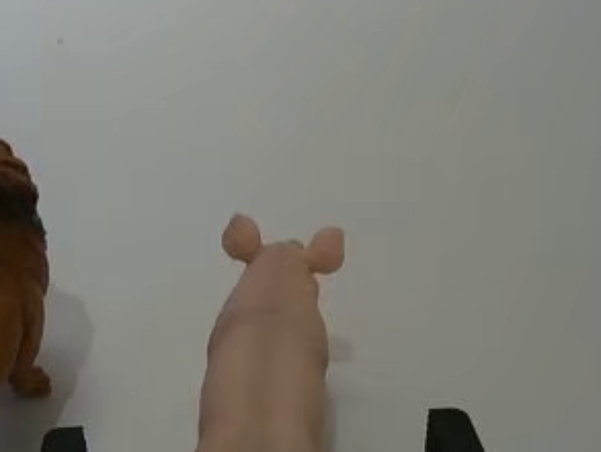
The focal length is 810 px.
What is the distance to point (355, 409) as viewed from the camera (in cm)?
22.7

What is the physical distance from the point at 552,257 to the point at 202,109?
0.459ft

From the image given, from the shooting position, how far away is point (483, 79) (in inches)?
13.25

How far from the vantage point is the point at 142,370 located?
0.759 feet

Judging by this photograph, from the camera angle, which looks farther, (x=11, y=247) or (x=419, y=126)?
(x=419, y=126)

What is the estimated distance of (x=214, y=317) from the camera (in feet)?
0.806

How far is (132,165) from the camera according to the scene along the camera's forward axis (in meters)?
0.292

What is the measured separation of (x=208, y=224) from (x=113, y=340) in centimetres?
5.5

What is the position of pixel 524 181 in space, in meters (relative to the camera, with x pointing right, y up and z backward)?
(0.079, 0.016, -0.297)

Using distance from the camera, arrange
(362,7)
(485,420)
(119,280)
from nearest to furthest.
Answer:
(485,420) < (119,280) < (362,7)

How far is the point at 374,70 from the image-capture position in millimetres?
337

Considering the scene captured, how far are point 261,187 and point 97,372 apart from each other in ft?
0.302

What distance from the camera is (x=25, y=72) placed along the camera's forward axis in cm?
32.3

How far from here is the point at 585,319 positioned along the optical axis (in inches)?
10.03

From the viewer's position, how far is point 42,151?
29.3 centimetres

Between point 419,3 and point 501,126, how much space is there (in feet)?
0.282

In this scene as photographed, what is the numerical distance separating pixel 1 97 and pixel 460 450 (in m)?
0.231

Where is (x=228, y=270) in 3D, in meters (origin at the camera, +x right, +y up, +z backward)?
(-0.023, -0.014, -0.259)

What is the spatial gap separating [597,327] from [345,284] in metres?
0.077

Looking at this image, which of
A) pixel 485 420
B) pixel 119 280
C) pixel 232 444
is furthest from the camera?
pixel 119 280

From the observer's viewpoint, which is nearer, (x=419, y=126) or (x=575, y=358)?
(x=575, y=358)

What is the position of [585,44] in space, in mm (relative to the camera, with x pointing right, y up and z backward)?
(121, 78, -357)

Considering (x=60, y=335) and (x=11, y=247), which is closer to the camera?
(x=11, y=247)
